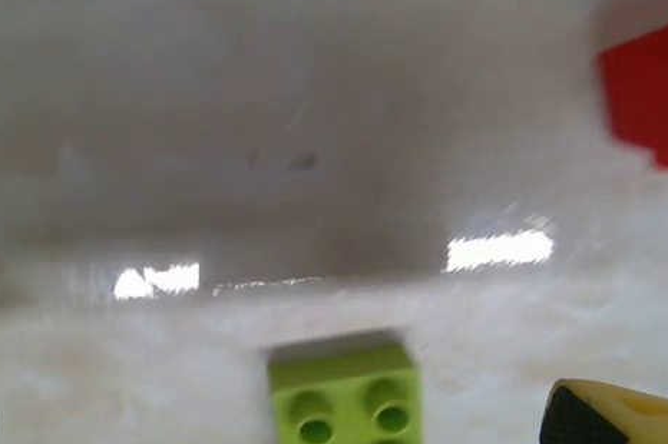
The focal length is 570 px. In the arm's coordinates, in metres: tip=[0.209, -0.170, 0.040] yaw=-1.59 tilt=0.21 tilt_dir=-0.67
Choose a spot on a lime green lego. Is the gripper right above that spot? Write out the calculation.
Lime green lego: pixel (349, 407)
Going straight down, the gripper lands at: (245, 320)
Error right in the picture ≈ 0.021 m
Error up in the picture ≈ -0.018 m
Picture right, in the arm's axes = (cos(yaw), sin(yaw)) = (cos(-1.59), sin(-1.59)) = (-0.019, -1.000)
Picture up, in the arm's axes = (-sin(yaw), cos(yaw)) = (1.000, -0.019)
Move = error right · picture right + error up · picture up = 0.021 · (-0.019, -1.000) + (-0.018) · (1.000, -0.019) = (-0.018, -0.021) m
New position = tip + move = (0.209, -0.170) + (-0.018, -0.021) = (0.191, -0.191) m
Length of the move = √((-0.018)² + (-0.021)²) = 0.028 m
Lined up (within 0.02 m)? 0.028 ≥ 0.02, so no
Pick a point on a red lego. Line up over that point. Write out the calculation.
Red lego: pixel (664, 78)
Going straight down, the gripper lands at: (245, 320)
Error right in the picture ≈ 0.072 m
Error up in the picture ≈ 0.052 m
Picture right, in the arm's axes = (cos(yaw), sin(yaw)) = (cos(-1.59), sin(-1.59)) = (-0.019, -1.000)
Picture up, in the arm's axes = (-sin(yaw), cos(yaw)) = (1.000, -0.019)
Move = error right · picture right + error up · picture up = 0.072 · (-0.019, -1.000) + 0.052 · (1.000, -0.019) = (0.051, -0.073) m
New position = tip + move = (0.209, -0.170) + (0.051, -0.073) = (0.260, -0.243) m
Length of the move = √(0.051² + (-0.073)²) = 0.089 m
Lined up before the move (within 0.02 m)? 0.089 ≥ 0.02, so no
